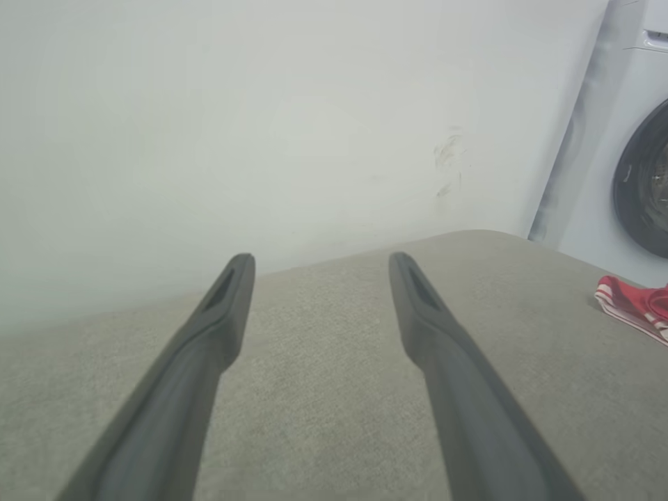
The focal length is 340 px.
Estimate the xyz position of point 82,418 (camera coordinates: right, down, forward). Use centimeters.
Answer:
(-15.3, 10.2, 20.5)

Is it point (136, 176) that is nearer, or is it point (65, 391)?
point (65, 391)

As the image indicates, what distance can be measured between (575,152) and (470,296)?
84.1 cm

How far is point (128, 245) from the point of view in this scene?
1.452 ft

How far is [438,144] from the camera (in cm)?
69.3

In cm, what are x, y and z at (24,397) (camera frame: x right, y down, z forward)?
(-20.1, 9.6, 21.5)

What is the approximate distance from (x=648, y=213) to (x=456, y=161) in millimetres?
611

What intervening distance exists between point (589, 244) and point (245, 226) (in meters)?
1.004

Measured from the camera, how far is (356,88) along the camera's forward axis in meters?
0.542

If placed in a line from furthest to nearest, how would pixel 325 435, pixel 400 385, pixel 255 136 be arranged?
pixel 255 136 > pixel 400 385 > pixel 325 435

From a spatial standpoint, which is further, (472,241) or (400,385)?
(472,241)

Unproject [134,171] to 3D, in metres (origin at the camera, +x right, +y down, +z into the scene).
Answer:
(-0.245, -0.098, 0.414)

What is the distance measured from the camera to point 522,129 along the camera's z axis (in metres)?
0.832

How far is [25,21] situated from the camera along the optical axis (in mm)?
308

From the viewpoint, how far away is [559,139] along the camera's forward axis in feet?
3.102

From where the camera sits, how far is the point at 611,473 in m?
0.201

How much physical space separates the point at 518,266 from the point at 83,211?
0.554 metres

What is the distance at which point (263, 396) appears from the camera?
0.757 ft

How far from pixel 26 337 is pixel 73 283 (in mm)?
165

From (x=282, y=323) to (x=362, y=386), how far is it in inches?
3.80

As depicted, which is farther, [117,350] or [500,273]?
[500,273]

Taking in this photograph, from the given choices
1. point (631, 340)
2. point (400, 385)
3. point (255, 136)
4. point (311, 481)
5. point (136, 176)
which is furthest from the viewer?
point (255, 136)

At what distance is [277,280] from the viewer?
38.8cm
